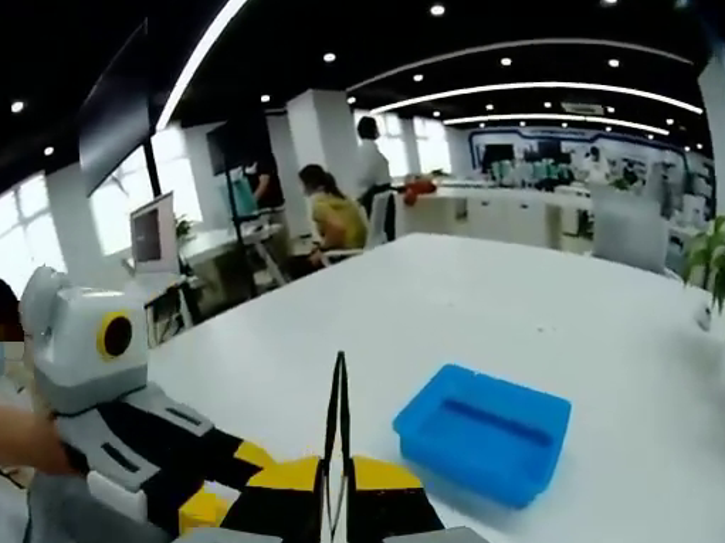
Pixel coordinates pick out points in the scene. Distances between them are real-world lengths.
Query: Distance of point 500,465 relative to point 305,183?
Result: 191.2 cm
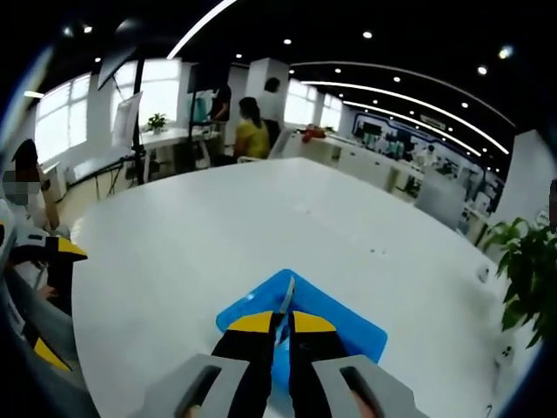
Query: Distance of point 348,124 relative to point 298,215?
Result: 608.6 cm
